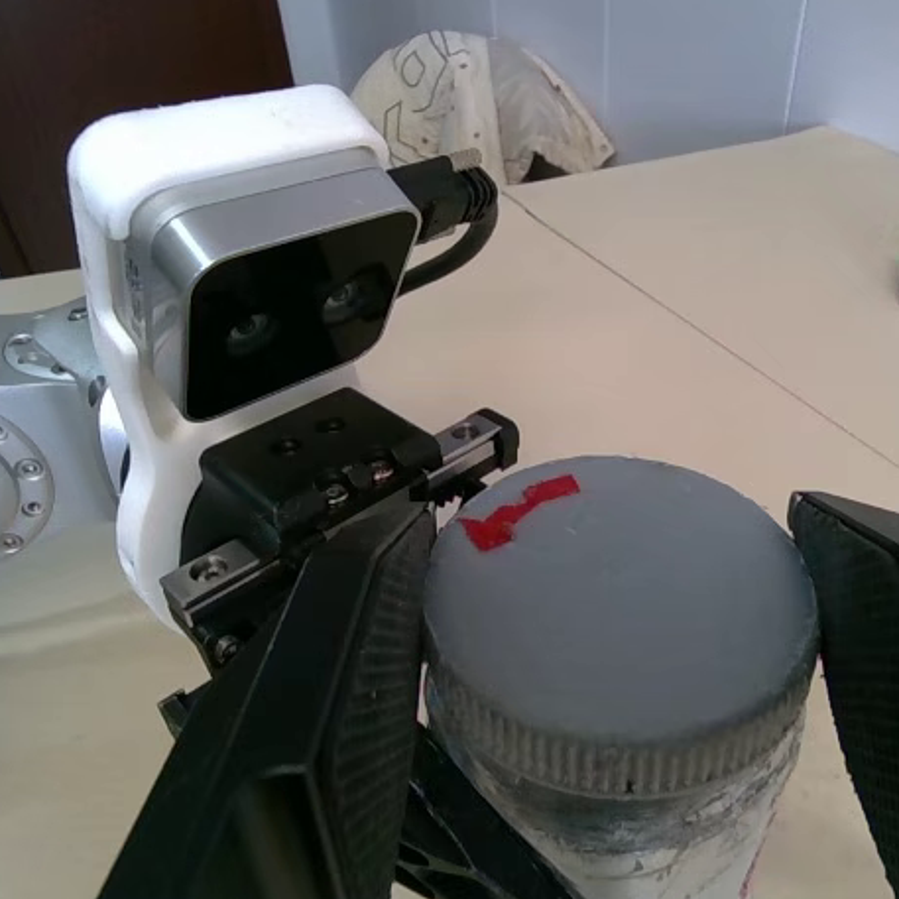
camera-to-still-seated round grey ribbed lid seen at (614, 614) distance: 8.9 cm
